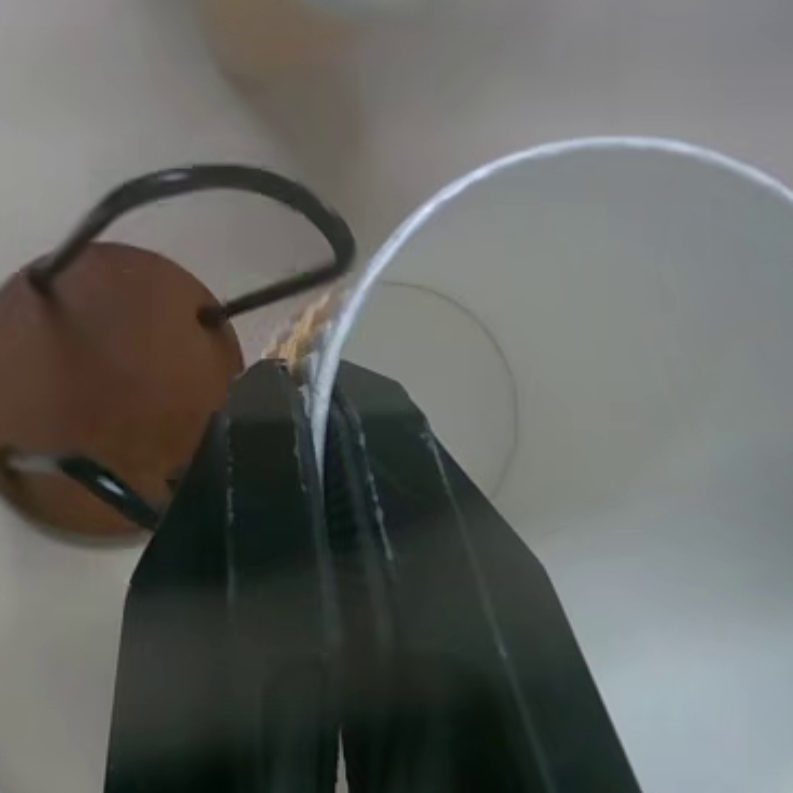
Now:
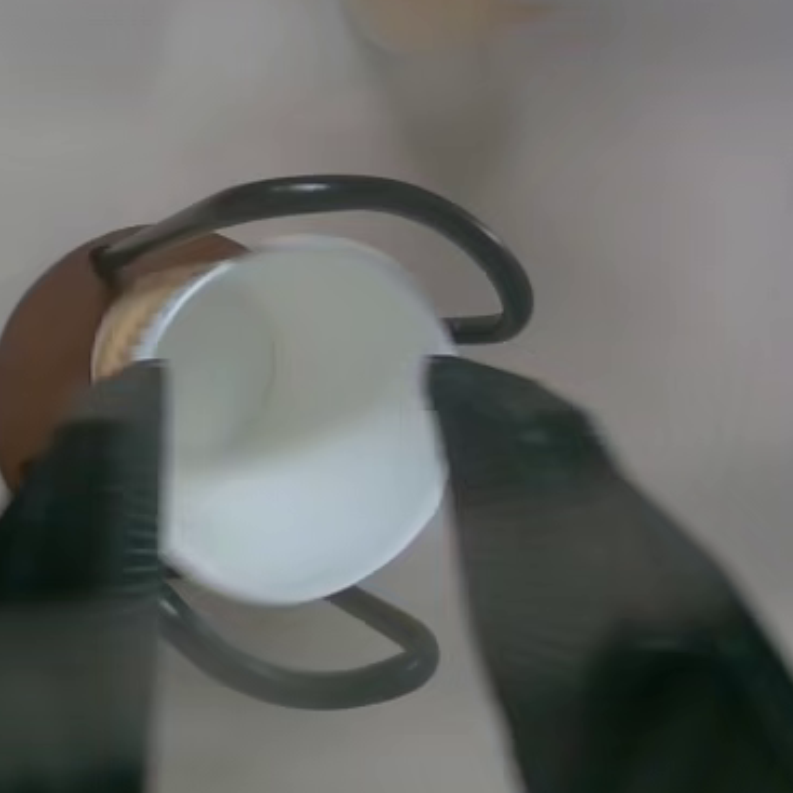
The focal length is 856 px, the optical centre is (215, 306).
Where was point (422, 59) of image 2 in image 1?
[284, 81]
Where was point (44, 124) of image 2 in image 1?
out of view
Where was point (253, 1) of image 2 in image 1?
[135, 53]
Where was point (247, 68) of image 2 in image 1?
[138, 108]
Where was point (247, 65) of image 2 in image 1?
[138, 106]
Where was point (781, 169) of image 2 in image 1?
[609, 130]
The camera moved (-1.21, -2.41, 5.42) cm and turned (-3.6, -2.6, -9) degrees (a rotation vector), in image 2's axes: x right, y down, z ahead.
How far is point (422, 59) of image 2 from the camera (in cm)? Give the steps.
Same point in image 1: (284, 81)
Lens distortion: small
Without the rotation = (284, 81) rotated by (3.6, 2.6, 9) degrees = (364, 38)
Shift in x = 364 − 422 = -58 px
Pixels from centre = 364 − 215 = 149 px
Depth = (focal length × move right − pixels from centre × move ahead) ÷ shift = (856 × (-1.21) − 149 × 5.42) ÷ (-58) = (-1035.76 − 807.58) ÷ (-58) = -1843.34 ÷ (-58) = 31.8 cm
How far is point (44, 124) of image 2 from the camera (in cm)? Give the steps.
Same point in image 1: out of view, so can't triangulate
Depth ≈ 26.3 cm
